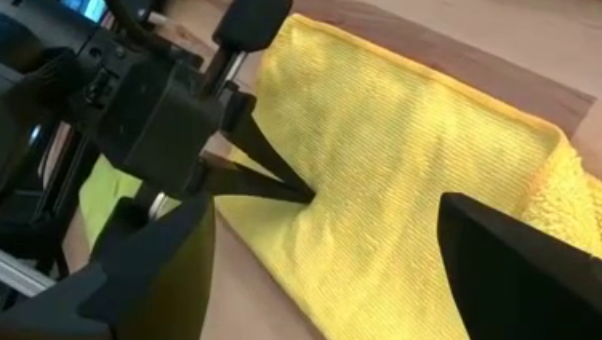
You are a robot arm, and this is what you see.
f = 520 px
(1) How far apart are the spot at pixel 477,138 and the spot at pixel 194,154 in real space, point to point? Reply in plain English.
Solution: The 3D distance between the spot at pixel 477,138 and the spot at pixel 194,154 comes to 13.5 cm.
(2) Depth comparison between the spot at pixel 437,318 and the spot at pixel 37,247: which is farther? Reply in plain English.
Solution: Of the spot at pixel 437,318 and the spot at pixel 37,247, the camera is farther from the spot at pixel 37,247.
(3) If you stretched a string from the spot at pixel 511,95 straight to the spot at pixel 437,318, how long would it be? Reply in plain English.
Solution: The vector from the spot at pixel 511,95 to the spot at pixel 437,318 has a length of 11.0 cm.
